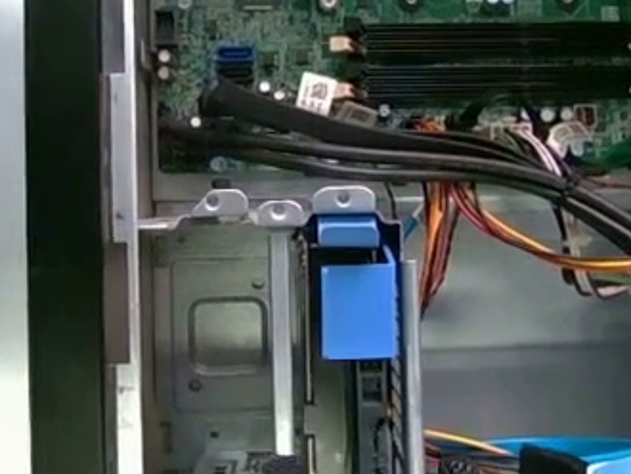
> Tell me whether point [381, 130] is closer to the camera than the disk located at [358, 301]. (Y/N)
N
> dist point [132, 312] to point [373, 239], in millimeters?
Estimated: 67 millimeters.
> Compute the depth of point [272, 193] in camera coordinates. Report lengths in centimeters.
Roughly 35 centimeters.
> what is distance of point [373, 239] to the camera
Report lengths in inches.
It's roughly 8 inches from the lens.
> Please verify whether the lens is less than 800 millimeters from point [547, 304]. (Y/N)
Y
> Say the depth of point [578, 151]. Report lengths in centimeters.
The depth is 34 centimeters.
